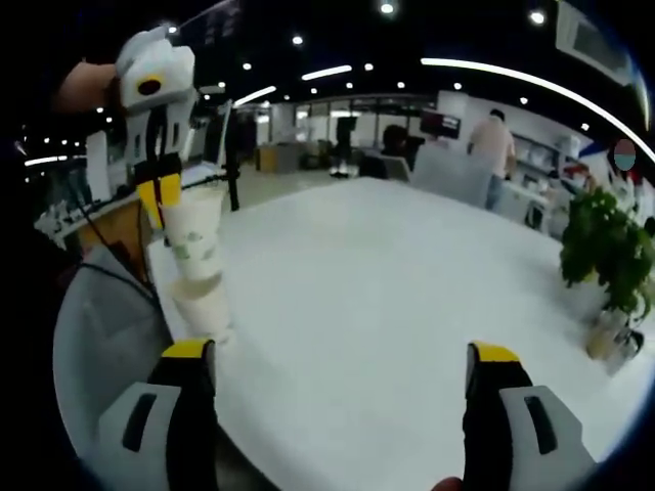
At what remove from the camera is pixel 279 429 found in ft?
0.537

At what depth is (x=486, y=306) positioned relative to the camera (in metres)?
0.334

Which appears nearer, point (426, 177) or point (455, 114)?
point (426, 177)

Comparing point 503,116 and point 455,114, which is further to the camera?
point 455,114

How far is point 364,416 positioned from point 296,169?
541.2 cm

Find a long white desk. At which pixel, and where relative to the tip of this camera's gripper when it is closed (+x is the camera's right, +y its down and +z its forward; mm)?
(389, 276), offset (89, -1, 289)

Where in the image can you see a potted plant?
(604, 251)

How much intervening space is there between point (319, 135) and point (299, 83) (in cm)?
160.8

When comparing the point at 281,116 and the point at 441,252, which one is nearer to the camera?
the point at 441,252

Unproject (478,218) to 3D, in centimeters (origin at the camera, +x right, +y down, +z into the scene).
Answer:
(59.7, -13.0, 78.2)

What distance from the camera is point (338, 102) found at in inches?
192.21

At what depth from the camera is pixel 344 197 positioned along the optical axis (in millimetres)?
870

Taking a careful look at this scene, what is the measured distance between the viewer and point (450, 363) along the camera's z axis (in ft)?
0.784

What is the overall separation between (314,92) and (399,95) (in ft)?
7.555

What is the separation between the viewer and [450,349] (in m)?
0.261

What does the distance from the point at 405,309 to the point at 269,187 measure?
405.1 cm

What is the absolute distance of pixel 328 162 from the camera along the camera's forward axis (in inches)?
202.76

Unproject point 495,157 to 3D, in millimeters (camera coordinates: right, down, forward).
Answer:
(1639, -956, 1671)

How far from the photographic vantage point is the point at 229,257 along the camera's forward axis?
1.476ft

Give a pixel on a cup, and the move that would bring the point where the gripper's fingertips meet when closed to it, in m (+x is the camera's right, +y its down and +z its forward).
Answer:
[193, 237], offset (-0.139, -0.065, 0.034)
